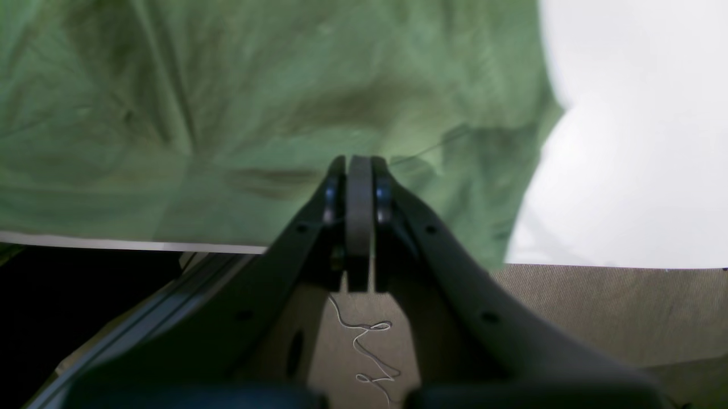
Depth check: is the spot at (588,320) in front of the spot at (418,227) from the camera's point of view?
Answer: no
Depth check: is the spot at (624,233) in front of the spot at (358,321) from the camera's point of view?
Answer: yes
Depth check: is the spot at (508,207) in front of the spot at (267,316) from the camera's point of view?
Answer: no
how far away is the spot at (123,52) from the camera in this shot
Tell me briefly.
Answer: That's 7.1 in.
